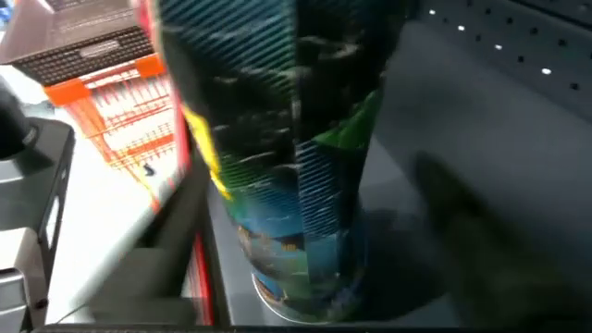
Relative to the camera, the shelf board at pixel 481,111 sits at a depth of 27.1 cm.
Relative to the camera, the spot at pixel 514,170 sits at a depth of 22.4 cm.
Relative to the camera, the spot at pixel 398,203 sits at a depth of 21.3 cm.
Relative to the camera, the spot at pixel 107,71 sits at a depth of 65.4 cm.
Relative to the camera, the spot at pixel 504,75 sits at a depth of 27.3 cm.
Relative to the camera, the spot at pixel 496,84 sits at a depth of 28.2 cm.
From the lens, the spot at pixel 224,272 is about 19.0 cm away.
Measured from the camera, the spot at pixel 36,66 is 59.1 cm away.
